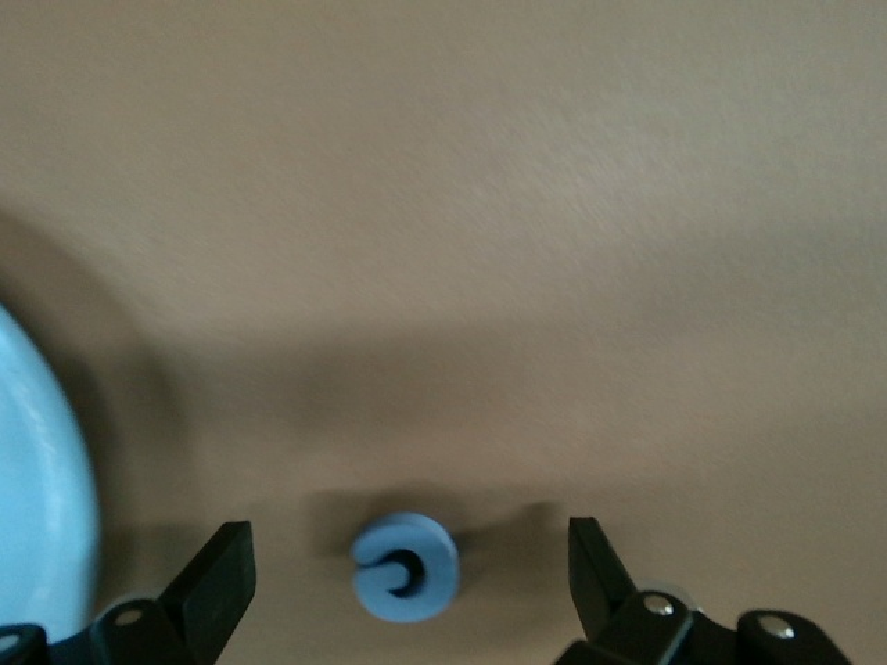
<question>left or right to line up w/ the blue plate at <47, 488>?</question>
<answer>Pretty sure it's left.</answer>
